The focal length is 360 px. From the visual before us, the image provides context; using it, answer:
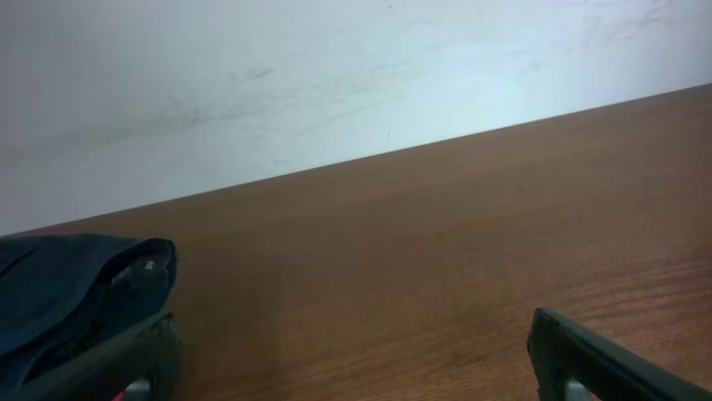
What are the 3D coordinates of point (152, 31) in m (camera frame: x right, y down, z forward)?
(-0.288, -0.238, 0.504)

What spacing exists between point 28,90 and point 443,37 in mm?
617

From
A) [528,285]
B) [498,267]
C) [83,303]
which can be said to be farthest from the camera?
[498,267]

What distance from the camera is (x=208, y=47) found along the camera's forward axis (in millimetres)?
522

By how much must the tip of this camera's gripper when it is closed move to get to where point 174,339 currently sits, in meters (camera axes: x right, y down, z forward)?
(-0.047, 0.002, -0.002)

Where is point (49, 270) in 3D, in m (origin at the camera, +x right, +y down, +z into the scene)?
(-0.210, 0.047, 0.244)

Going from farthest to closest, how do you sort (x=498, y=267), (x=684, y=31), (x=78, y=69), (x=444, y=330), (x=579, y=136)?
(x=684, y=31)
(x=579, y=136)
(x=78, y=69)
(x=498, y=267)
(x=444, y=330)

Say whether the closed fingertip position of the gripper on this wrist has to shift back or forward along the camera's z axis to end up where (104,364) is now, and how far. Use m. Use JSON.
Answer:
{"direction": "back", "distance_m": 0.028}

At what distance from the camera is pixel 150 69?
52.4 centimetres

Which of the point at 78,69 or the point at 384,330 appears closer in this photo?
the point at 384,330

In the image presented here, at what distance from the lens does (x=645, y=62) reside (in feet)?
2.07

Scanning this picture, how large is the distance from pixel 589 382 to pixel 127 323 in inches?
10.30

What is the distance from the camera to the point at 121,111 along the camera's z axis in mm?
544

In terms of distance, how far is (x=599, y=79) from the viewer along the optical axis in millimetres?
634

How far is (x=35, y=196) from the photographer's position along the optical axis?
22.91 inches

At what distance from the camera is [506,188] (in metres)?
0.47

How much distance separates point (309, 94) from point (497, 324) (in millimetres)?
432

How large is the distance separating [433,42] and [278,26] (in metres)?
0.24

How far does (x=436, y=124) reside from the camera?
62.7cm

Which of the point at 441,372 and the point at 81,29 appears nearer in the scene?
the point at 441,372

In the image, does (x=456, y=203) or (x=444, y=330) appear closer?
(x=444, y=330)

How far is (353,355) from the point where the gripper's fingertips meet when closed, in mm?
215

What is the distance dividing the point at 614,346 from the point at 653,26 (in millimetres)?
768

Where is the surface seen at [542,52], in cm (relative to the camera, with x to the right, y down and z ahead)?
(30.9, -24.7, 59.8)

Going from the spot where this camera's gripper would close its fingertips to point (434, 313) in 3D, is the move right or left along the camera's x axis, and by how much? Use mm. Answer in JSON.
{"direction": "right", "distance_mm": 68}

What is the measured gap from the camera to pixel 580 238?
36.6cm

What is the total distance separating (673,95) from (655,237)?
47.7 centimetres
